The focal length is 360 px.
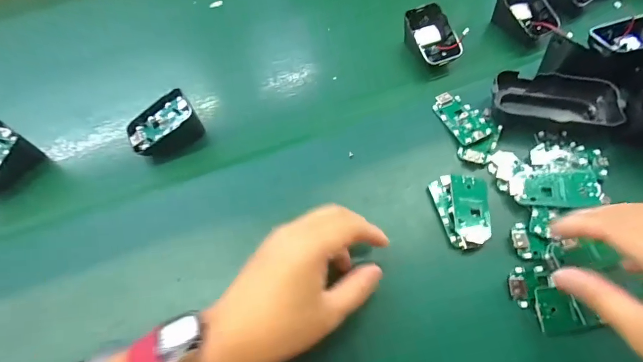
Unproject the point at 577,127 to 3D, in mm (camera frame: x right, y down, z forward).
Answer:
(238, -50, 337)

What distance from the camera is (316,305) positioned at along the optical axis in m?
0.22

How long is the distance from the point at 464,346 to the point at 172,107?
34.8 centimetres

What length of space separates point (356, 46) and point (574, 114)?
1.601 feet

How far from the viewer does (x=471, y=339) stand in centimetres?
31.7

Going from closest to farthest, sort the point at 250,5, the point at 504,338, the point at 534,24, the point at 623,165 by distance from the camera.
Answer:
the point at 504,338, the point at 623,165, the point at 534,24, the point at 250,5

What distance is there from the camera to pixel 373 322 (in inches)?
13.74

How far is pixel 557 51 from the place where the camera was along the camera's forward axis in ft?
1.14

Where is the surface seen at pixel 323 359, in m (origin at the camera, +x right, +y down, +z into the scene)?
(0.002, 0.163, 0.330)

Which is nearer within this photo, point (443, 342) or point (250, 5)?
point (443, 342)

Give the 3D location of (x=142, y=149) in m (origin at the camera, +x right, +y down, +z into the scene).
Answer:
(-0.170, -0.030, 0.344)

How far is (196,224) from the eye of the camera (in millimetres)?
664

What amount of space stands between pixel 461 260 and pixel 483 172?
8.3 cm

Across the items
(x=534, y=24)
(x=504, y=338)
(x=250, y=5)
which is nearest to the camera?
(x=504, y=338)

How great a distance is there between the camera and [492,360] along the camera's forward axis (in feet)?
1.00

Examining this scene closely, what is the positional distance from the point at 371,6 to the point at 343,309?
0.66 meters

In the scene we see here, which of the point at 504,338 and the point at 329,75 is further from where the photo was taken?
the point at 329,75

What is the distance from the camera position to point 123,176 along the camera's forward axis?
0.56 metres

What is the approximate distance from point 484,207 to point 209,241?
0.52m

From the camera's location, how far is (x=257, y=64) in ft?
2.63

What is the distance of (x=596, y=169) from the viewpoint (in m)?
0.32

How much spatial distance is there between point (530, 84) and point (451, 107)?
3.62 inches
